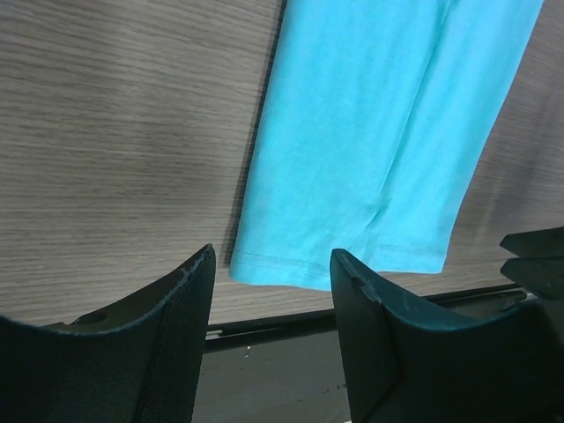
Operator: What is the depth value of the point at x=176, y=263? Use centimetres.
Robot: ~19.4 cm.
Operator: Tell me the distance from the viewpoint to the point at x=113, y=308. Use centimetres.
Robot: ~8.3 cm.
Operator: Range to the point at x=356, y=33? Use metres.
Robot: ~0.200 m.
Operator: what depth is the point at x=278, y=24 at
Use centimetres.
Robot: ~17.8 cm.
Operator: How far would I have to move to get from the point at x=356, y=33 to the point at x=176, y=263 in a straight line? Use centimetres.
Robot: ~16.8 cm.
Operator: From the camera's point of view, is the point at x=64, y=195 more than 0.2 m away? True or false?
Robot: False.
